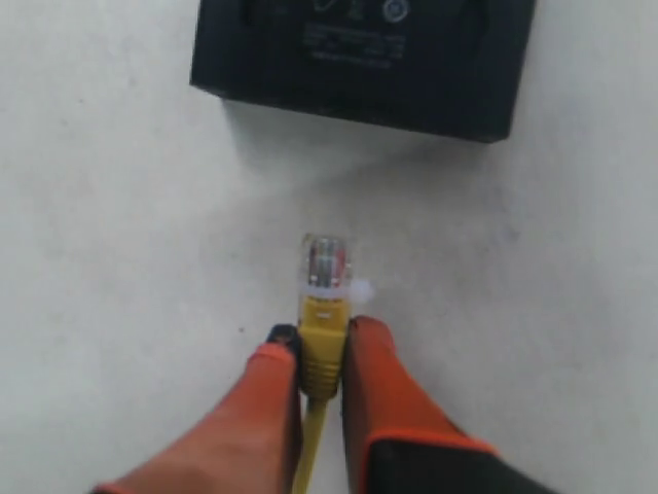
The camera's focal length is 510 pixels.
1. Tell me the distance from the viewpoint to the point at (208, 111). [metres] Tell me briefly.
I'd estimate 0.161 meters.
2. Is the point at (256, 395) nearer to the point the photo was taken from than the point at (273, 97)? Reply YES or NO.
YES
3. Which one's nearer, the point at (606, 329) or the point at (221, 465)? Tell me briefly.
That's the point at (221, 465).
4. Depth reading at the point at (385, 141), in metres? Tell me briefly.
The depth is 0.154 meters.
5. In three-dimensional space, how far apart are the point at (606, 329) and the point at (273, 97), in metres? Tell me briefly.
roughly 0.119 meters
6. From the camera, how far is the point at (396, 319), in metres? Tell me briefly.
Somewhere near 0.160 meters.
7. Estimate the real-world distance between the point at (256, 395) and the point at (396, 319). [metres] Tell me briefly.
It comes to 0.083 meters.
